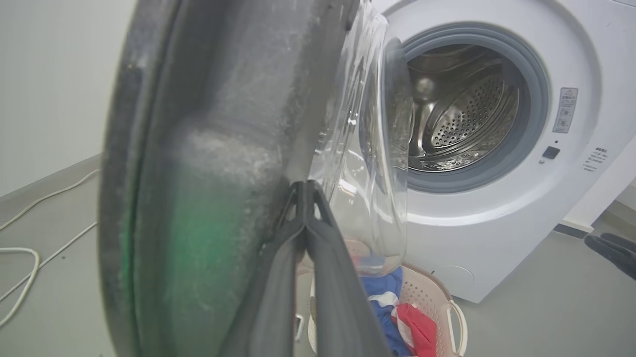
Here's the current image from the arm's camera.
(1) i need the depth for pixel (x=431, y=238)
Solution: The camera is 60.8 centimetres from pixel (x=431, y=238).
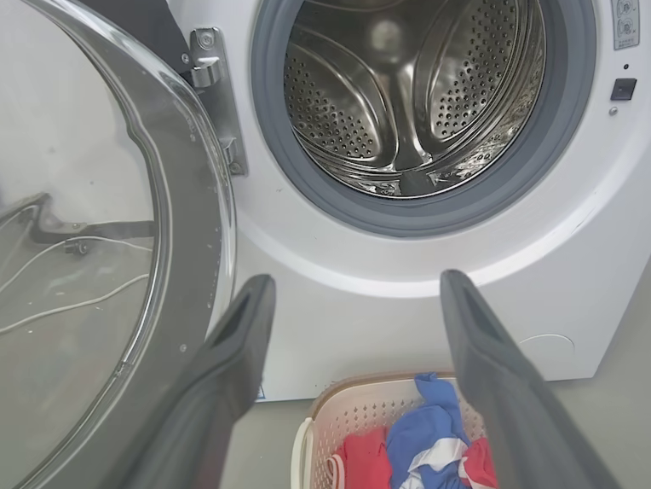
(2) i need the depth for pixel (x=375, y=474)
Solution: The camera is 46.4 centimetres from pixel (x=375, y=474).
